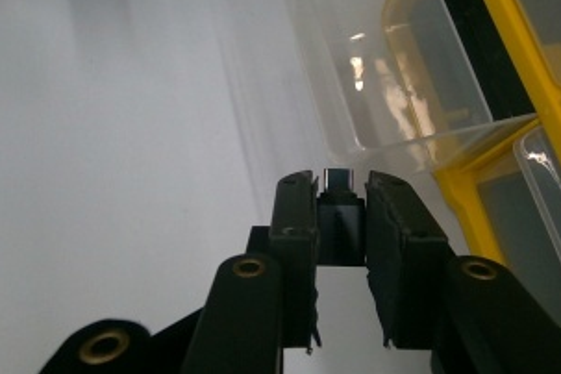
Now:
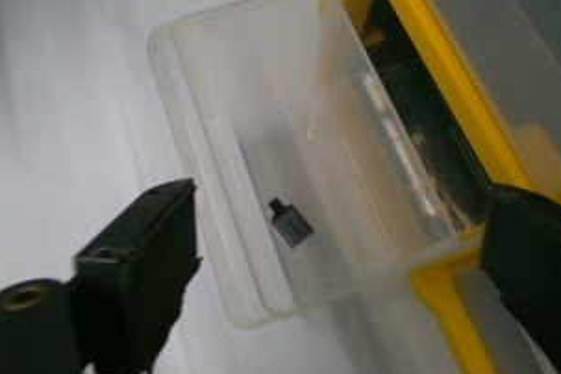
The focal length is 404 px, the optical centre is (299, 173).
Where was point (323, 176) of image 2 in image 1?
[377, 102]
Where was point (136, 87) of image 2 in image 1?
[229, 14]
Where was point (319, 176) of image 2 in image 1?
[374, 101]
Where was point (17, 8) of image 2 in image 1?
out of view
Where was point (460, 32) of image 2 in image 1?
out of view
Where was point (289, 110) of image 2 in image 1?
[353, 47]
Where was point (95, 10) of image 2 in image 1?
out of view
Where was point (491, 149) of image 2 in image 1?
[525, 57]
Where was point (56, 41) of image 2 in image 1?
out of view
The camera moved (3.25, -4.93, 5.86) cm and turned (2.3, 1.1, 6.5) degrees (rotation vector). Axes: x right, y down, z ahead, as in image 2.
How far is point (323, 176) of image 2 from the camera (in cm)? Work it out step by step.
Match in image 1: (377, 102)
Lens distortion: small
Without the rotation = (377, 102) rotated by (-2.3, -1.1, -6.5) degrees = (361, 111)
Disparity in y = 111 - 176 = -65 px
Pixels from centre = 111 - 173 = -62 px
Depth = (focal length * move down - pixels from centre * move ahead) / disparity = (404 * (-4.93) - (-62) * 5.86) / (-65) = (-1991.72 - (-363.32)) / (-65) = -1628.4 / (-65) = 25.1 cm
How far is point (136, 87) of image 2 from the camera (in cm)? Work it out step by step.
Match in image 1: (229, 14)
Lens distortion: small
Without the rotation = (229, 14) rotated by (-2.3, -1.1, -6.5) degrees = (206, 41)
Disparity in x = 206 - 136 = 70 px
Pixels from centre = 206 - 299 = -93 px
Depth = (focal length * move right - pixels from centre * move ahead) / disparity = (404 * 3.25 - (-93) * 5.86) / 70 = (1313 - (-544.98)) / 70 = 1857.98 / 70 = 26.5 cm
